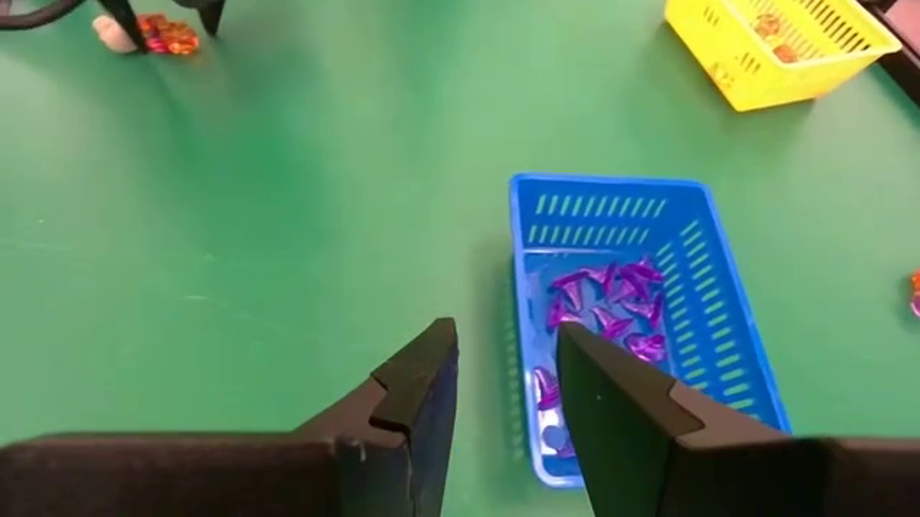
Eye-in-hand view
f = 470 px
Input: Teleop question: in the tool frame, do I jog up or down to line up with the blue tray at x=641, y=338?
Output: Down
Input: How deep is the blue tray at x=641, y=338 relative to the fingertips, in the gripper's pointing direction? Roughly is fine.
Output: 139 mm
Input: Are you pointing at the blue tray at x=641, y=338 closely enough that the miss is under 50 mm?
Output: No
